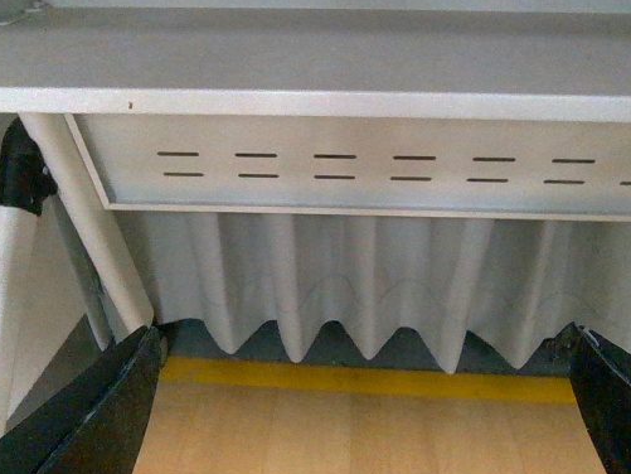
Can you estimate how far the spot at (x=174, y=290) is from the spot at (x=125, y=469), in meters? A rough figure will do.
0.72 meters

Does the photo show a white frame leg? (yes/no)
Yes

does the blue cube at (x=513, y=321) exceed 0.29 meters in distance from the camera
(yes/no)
The camera can't see the blue cube from here.

